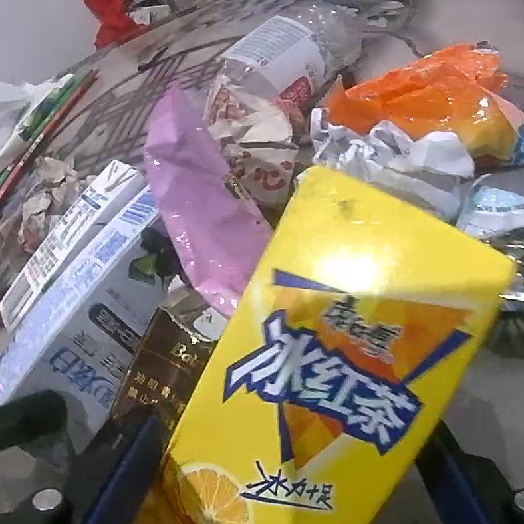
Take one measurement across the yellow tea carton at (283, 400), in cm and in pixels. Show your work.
True size: about 5.6 cm
Opposite edges: (208, 362), (409, 465)
Apparent size = sqrt((409 - 208)^2 + (465 - 362)^2) = 226 px
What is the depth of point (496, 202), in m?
0.145
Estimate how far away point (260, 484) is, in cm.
9.5
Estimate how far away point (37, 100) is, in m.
0.450
